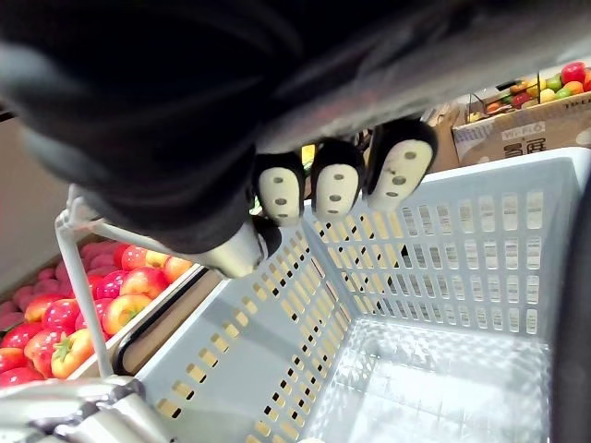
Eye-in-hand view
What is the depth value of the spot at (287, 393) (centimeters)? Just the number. 28.7
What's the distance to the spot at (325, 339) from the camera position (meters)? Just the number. 0.341
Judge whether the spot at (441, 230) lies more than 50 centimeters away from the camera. no
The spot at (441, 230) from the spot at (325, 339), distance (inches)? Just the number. 7.3
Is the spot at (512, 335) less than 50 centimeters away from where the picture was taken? yes
